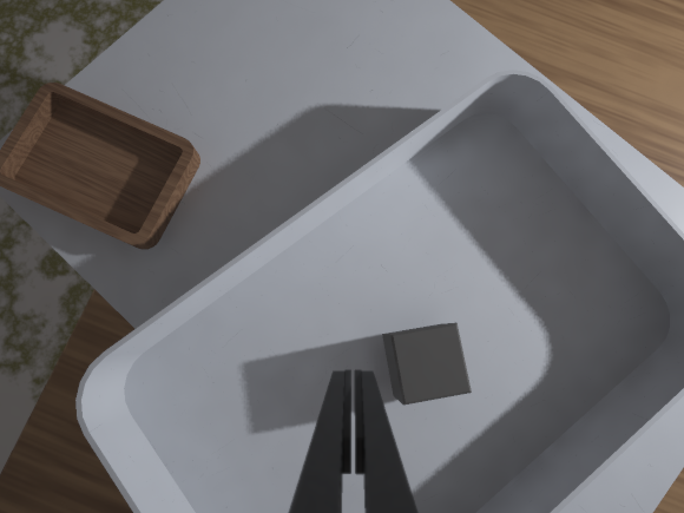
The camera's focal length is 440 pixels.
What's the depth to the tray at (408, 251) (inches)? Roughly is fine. 10 inches
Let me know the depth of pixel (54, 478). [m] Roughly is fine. 0.24 meters
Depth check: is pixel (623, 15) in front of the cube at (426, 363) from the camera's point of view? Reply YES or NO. NO
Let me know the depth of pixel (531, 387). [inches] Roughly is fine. 10 inches
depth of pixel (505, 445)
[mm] 245 millimeters
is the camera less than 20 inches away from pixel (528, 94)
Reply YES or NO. YES
